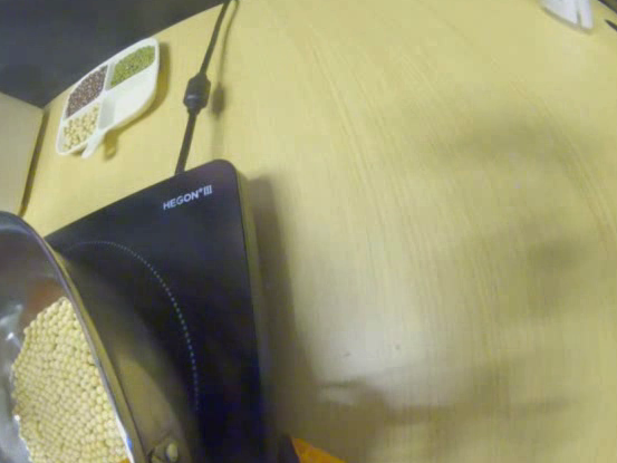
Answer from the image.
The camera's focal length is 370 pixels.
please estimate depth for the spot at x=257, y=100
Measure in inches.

11 in.

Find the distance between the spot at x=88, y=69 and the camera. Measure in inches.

16 in.

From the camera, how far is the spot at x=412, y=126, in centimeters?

23 cm.

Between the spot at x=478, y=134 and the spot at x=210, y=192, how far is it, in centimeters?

18 cm.

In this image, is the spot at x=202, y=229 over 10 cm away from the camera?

Yes.

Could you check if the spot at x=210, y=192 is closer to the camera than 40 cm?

Yes.

